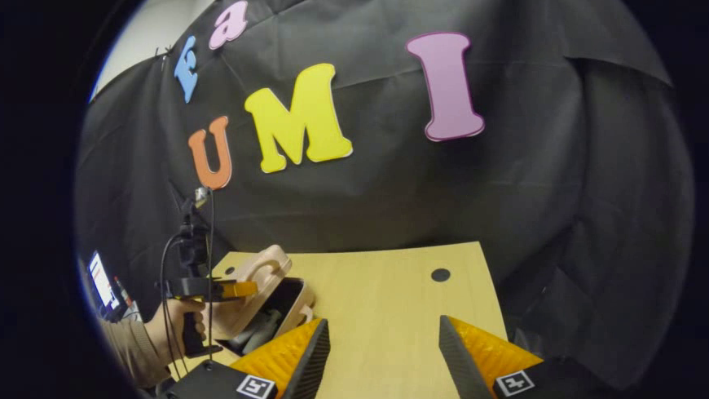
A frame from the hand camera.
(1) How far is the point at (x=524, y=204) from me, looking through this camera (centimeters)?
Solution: Around 69.4 centimeters
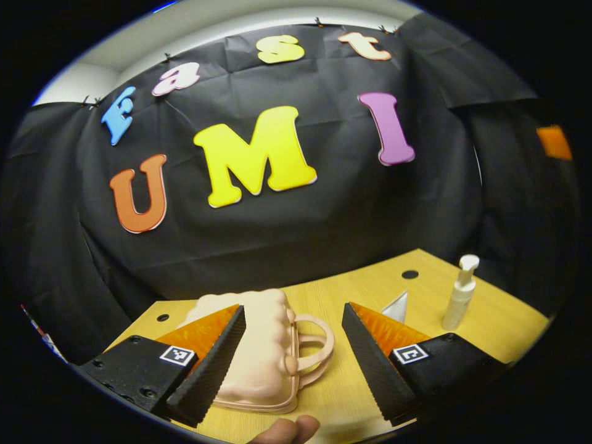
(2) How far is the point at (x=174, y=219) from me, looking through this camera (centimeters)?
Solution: Around 55.3 centimeters
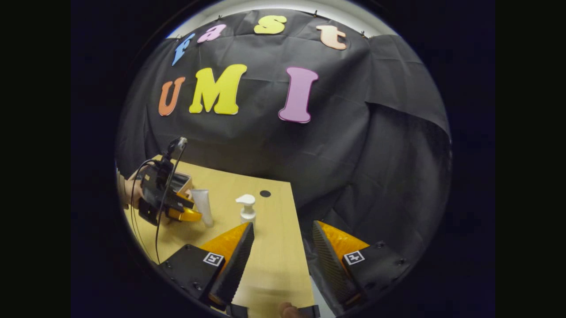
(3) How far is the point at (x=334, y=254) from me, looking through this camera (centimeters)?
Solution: Around 8.1 centimeters
